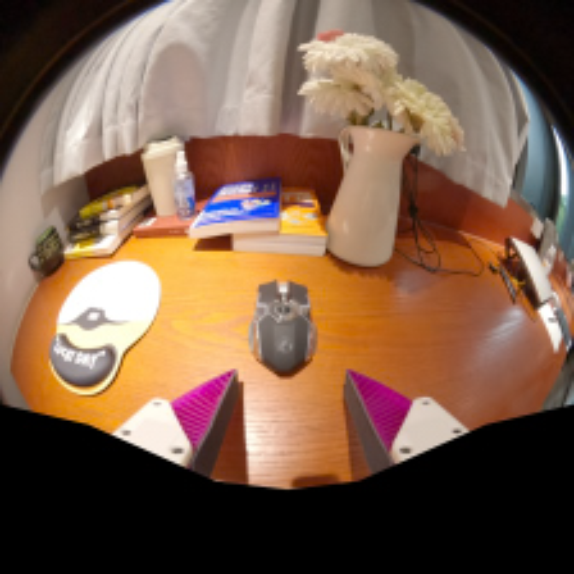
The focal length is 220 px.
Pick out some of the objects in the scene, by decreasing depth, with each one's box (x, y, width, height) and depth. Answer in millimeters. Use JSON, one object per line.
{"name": "red book", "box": [133, 215, 59, 23], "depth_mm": 377}
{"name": "blue book", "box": [190, 177, 92, 61], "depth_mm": 369}
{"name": "yellow book", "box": [233, 187, 95, 69], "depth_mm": 347}
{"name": "clear spray bottle", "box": [174, 151, 21, 69], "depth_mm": 339}
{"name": "white pitcher vase", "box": [325, 126, 93, 140], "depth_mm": 309}
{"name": "white paper cup", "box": [141, 138, 43, 77], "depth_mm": 307}
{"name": "black computer mouse", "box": [249, 282, 69, 92], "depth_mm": 209}

